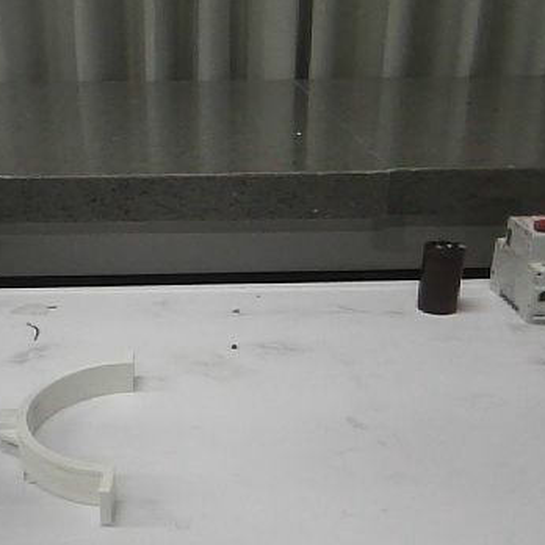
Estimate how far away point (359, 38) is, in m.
1.260
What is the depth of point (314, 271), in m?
0.665
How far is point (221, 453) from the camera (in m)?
0.427
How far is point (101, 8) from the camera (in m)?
1.185
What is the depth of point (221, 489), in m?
0.397
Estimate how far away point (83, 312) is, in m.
0.610
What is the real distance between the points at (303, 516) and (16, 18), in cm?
105.7
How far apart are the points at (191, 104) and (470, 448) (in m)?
0.985
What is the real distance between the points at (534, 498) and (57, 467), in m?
0.239
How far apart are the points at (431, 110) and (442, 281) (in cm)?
82.7
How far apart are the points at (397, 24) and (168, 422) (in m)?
0.959
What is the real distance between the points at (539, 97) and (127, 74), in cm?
66.5
